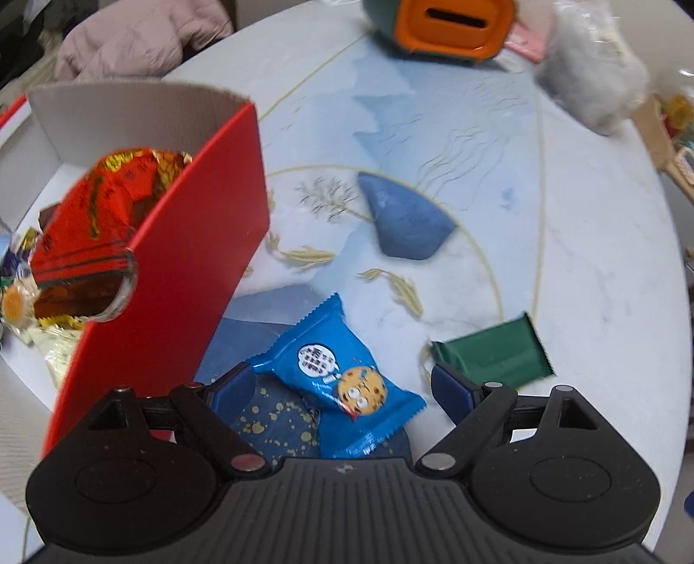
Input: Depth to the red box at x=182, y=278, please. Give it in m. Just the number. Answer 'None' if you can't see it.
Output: 0.133
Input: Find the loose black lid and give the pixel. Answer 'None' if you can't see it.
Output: None
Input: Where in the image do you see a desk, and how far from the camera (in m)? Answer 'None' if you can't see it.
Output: x=586, y=269, 0.249 meters
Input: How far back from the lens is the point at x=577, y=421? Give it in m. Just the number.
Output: 0.067
